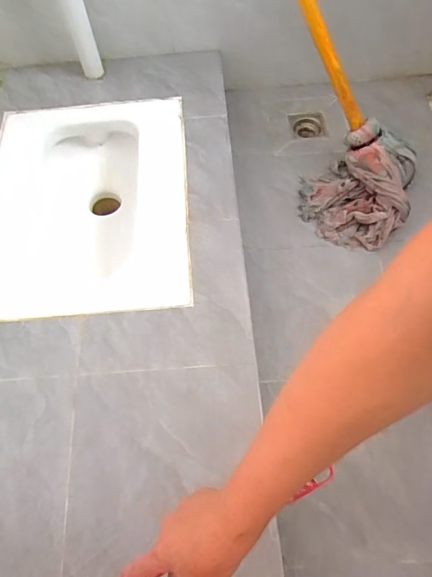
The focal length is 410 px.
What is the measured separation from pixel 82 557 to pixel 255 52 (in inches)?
47.61

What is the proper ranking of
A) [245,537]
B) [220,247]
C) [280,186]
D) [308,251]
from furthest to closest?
[280,186]
[308,251]
[220,247]
[245,537]

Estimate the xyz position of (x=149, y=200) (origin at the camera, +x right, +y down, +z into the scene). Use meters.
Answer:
(-0.161, -0.207, 0.983)

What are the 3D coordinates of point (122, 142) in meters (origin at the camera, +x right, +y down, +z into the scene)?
(-0.236, -0.360, 1.035)

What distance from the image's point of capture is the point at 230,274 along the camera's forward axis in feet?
2.538

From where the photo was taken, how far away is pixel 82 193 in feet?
3.418

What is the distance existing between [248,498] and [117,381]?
1.430 ft

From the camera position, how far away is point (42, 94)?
1.049 m

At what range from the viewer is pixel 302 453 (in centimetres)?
25.3

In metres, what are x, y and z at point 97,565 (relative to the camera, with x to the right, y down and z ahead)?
(-0.162, 0.379, 0.528)

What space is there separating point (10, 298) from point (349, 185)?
78.6 cm

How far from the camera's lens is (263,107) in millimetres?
1215

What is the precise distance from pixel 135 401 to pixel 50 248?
1.504 ft

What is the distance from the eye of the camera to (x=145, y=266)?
3.147 feet

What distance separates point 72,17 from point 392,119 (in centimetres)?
85.7

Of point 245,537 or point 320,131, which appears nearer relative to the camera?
point 245,537

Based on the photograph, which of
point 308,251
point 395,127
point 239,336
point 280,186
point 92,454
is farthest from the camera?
point 395,127

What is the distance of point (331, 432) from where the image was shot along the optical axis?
24.6 cm

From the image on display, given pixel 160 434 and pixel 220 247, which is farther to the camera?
pixel 220 247

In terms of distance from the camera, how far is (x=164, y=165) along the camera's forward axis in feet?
3.205

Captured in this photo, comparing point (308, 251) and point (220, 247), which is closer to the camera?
point (220, 247)

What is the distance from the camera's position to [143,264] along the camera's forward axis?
961mm

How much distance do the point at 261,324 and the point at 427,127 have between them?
0.751 m
